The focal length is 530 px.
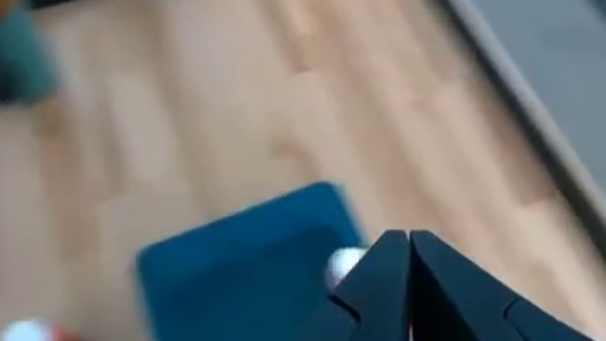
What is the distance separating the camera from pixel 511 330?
0.06m

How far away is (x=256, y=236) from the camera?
51.1 centimetres

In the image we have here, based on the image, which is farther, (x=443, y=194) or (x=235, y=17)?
(x=235, y=17)

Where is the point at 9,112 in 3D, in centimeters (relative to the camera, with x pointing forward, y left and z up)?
(61.4, 31.4, 6.3)

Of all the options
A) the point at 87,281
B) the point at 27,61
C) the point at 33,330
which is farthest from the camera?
the point at 27,61

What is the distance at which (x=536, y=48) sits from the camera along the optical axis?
5.754 ft

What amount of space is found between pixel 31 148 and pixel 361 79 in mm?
360

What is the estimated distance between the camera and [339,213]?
0.51 m

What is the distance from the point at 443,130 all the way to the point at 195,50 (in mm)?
305

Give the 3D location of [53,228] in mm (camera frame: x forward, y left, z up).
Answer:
(547, 238, -56)

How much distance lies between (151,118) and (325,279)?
10.31 inches

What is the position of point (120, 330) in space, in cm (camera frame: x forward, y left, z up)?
(49.7, 16.0, -14.2)

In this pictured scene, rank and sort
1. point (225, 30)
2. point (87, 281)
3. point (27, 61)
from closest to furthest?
point (87, 281) → point (27, 61) → point (225, 30)

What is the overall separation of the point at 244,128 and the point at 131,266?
0.595 ft

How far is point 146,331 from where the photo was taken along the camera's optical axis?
1.624ft

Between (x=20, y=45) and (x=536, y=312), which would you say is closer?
(x=536, y=312)

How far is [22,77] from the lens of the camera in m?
0.58

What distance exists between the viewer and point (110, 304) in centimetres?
50.9

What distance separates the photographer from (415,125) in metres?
0.59

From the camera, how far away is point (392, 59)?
63.6cm

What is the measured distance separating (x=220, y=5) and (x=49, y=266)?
359mm

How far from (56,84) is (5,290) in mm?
231

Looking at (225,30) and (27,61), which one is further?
(225,30)
